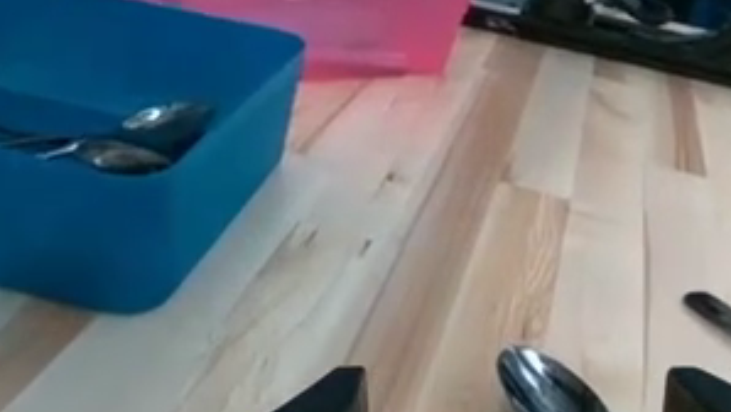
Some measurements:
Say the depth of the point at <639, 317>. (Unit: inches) 14.1
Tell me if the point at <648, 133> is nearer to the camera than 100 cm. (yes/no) Yes
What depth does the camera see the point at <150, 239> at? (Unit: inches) 11.8
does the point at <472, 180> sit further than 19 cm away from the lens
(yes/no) Yes
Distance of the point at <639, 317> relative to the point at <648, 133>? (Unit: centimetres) 23.9
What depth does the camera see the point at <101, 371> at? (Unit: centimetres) 29.0
